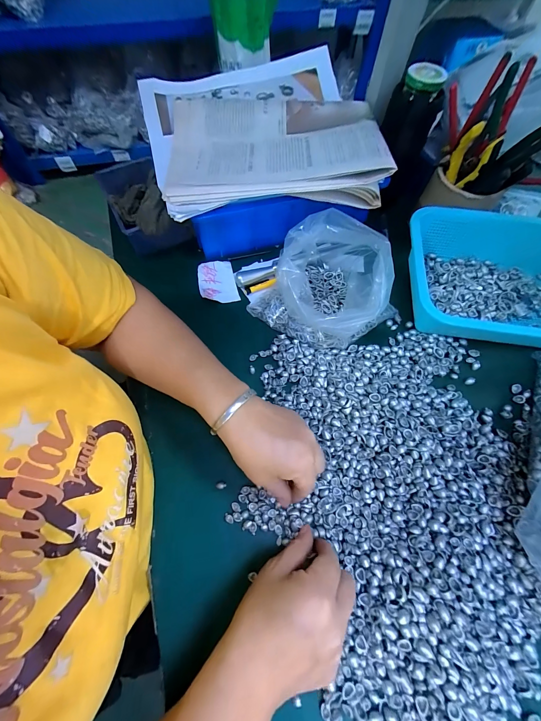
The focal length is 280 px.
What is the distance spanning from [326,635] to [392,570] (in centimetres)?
10.4

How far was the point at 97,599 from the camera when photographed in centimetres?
18.1

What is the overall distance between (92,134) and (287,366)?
7.337ft

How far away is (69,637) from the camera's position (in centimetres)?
16.3

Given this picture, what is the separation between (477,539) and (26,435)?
0.383 meters

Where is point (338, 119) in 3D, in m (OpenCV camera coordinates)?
(0.094, -0.335, 0.387)

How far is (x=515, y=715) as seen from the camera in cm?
23.3

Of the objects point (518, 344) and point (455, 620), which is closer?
point (455, 620)

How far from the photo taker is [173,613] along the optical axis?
0.256 metres

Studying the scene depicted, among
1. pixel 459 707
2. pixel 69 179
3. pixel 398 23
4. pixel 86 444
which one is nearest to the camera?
pixel 86 444

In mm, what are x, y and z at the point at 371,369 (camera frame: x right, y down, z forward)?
(127, 11, 350)

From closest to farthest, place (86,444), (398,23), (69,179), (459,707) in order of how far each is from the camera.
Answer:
1. (86,444)
2. (459,707)
3. (398,23)
4. (69,179)

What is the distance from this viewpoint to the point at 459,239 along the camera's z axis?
1.317ft

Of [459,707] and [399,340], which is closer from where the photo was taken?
[459,707]

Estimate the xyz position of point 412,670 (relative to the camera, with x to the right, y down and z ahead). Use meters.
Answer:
(0.120, 0.262, 0.235)

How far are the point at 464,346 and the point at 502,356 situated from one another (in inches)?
2.08

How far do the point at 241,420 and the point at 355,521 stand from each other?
0.551ft

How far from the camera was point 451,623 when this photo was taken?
0.797 feet

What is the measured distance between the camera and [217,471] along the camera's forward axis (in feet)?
1.008

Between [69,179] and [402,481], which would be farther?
[69,179]

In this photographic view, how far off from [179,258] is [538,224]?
516mm

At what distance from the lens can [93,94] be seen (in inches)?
65.89

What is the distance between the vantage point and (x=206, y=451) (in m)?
0.319
